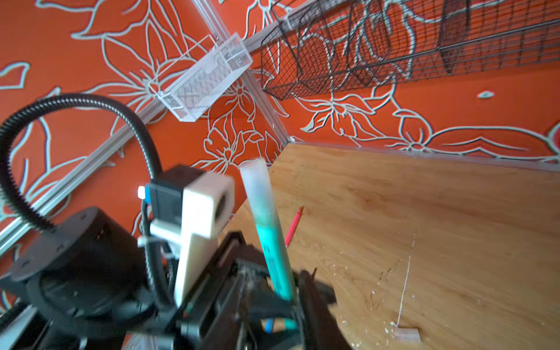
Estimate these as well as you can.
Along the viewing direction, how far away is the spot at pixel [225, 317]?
6.6 cm

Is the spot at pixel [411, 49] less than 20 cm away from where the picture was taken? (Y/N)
N

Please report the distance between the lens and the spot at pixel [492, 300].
29.0 cm

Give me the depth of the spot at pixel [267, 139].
86.1 cm

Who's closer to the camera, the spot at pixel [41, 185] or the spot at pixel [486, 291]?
The spot at pixel [486, 291]

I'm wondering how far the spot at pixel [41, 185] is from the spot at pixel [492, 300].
90.2 cm

